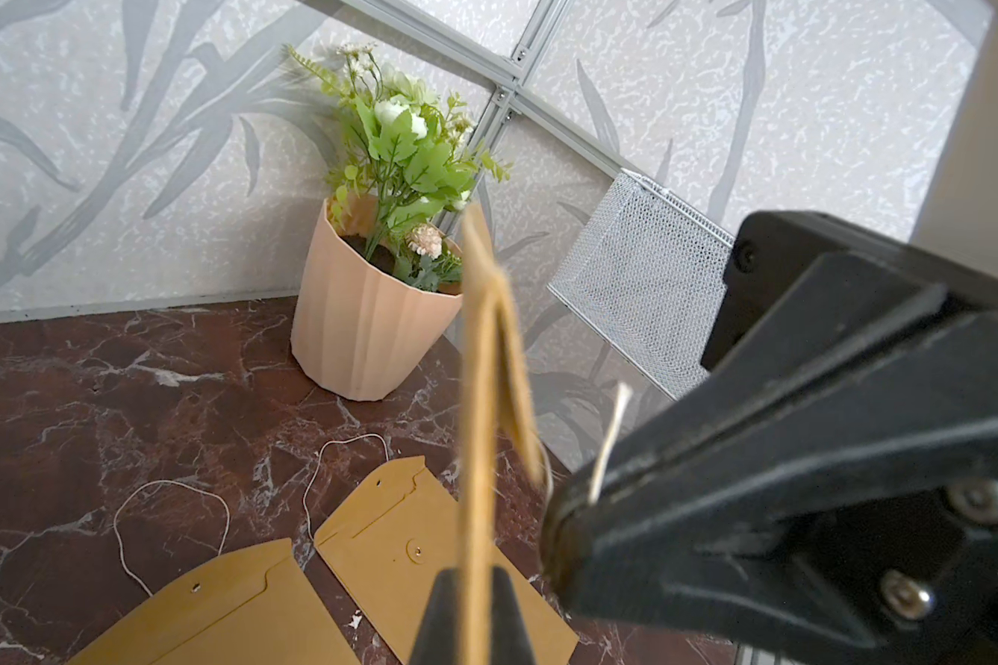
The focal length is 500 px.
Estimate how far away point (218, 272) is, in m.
0.66
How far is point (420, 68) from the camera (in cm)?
69.0
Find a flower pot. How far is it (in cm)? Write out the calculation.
Location: (369, 322)
Edge pixels: (302, 280), (419, 360)
Size in the image = sqrt((419 - 302)^2 + (360 - 280)^2) = 142 px
Physical size ≈ 16.1 cm
Depth = focal length * physical size / size in the image = 500 * 16.1 / 142 = 56.7 cm
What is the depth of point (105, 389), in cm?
47.1
